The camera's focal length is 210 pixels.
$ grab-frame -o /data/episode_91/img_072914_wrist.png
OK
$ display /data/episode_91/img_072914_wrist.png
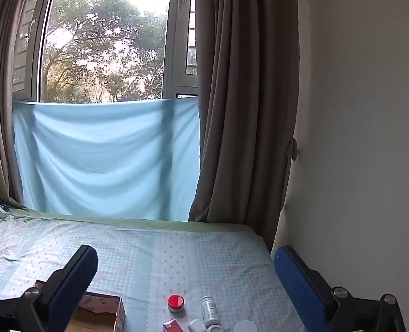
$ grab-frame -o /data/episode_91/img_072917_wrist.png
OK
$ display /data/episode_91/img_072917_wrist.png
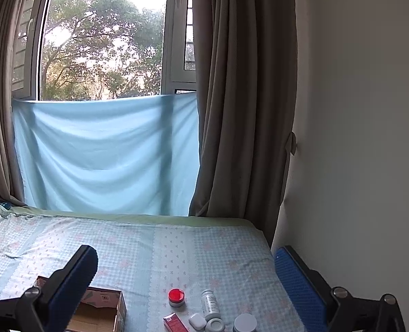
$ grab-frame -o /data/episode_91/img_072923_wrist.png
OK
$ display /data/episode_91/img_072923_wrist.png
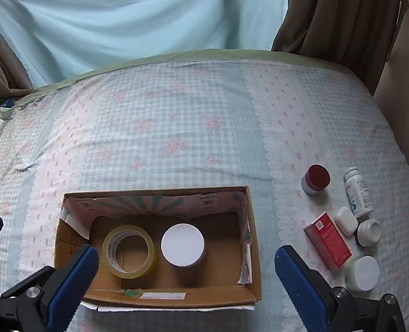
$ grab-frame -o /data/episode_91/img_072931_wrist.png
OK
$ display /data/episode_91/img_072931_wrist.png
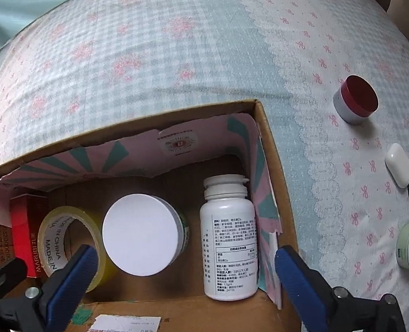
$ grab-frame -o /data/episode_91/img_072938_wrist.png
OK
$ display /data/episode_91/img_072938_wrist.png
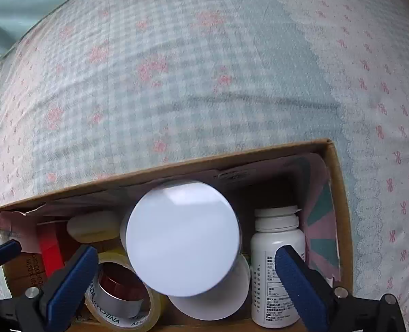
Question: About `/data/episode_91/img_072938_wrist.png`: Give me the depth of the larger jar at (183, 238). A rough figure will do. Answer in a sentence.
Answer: The depth of the larger jar at (183, 238) is 11 cm.

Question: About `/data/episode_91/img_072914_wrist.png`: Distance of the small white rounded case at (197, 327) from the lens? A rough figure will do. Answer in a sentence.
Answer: The distance from the camera to the small white rounded case at (197, 327) is 49 cm.

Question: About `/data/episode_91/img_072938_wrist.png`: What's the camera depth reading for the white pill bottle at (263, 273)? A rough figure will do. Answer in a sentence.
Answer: Along the camera's viewing axis, the white pill bottle at (263, 273) is 14 cm out.

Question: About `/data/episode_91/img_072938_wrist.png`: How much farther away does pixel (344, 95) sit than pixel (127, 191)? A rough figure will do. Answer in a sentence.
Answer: The distance from the camera to pixel (344, 95) exceeds that to pixel (127, 191) by 5 cm.

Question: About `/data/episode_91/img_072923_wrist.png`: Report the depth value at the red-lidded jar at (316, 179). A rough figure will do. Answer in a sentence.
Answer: In camera coordinates, the red-lidded jar at (316, 179) has a depth of 37 cm.

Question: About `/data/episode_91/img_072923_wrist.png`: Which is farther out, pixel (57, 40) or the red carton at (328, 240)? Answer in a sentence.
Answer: As for pixel (57, 40) and the red carton at (328, 240), the farther away is pixel (57, 40).

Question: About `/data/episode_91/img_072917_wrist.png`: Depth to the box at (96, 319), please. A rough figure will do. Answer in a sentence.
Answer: The camera is separated from the box at (96, 319) by 45 cm.

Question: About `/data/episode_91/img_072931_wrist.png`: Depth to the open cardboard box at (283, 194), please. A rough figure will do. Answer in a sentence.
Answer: In camera coordinates, the open cardboard box at (283, 194) has a depth of 11 cm.

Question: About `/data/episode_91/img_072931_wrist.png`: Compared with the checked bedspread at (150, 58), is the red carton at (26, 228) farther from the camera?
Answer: no

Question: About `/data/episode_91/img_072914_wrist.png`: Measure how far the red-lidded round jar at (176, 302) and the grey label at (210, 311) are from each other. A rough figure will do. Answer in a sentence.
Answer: Taking depth into account, the red-lidded round jar at (176, 302) and the grey label at (210, 311) are 11 cm apart.

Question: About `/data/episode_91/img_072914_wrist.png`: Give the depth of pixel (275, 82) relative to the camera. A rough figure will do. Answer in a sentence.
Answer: Pixel (275, 82) lies at roughly 93 cm from the camera.

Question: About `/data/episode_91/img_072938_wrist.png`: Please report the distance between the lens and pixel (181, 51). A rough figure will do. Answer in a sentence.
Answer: Pixel (181, 51) is at a depth of 23 cm.

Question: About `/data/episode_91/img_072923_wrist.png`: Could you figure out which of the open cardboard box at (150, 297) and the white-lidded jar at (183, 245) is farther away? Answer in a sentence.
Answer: Of the open cardboard box at (150, 297) and the white-lidded jar at (183, 245), the more distant from the viewpoint is the white-lidded jar.

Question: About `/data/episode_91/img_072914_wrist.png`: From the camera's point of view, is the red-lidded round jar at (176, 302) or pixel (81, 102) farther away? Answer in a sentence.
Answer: Between pixel (81, 102) and the red-lidded round jar at (176, 302), the object deeper in the scene is pixel (81, 102).

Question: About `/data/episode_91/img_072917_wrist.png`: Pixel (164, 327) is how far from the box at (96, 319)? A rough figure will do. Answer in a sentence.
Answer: The straight-line distance between the box at (96, 319) and pixel (164, 327) is 22 cm.

